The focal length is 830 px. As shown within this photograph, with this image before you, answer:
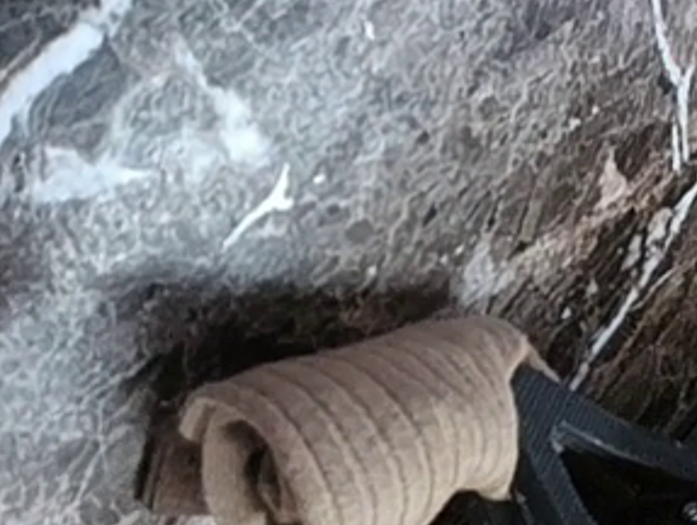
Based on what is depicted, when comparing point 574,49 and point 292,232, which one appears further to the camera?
point 574,49

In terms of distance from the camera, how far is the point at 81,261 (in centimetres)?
12.8

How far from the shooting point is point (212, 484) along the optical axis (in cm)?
14.1

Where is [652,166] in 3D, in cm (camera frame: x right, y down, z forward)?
(8.6, -2.6, 22.6)

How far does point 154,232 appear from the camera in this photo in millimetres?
135

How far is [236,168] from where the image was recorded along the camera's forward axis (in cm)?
14.1

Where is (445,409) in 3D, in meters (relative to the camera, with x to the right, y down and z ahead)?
(0.018, 0.027, 0.153)

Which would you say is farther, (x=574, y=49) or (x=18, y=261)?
(x=574, y=49)

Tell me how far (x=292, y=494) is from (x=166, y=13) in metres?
0.08

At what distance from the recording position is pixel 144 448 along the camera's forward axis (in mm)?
148

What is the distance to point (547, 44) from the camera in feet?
0.59

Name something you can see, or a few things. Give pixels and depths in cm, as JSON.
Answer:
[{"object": "tan sock", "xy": [353, 446], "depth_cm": 13.7}]

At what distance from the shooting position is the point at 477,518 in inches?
7.17

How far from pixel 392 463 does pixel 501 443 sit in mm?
34

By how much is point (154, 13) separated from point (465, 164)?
7.9cm

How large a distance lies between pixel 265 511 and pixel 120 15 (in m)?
0.09

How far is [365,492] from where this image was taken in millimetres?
136

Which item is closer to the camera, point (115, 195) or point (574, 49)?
point (115, 195)
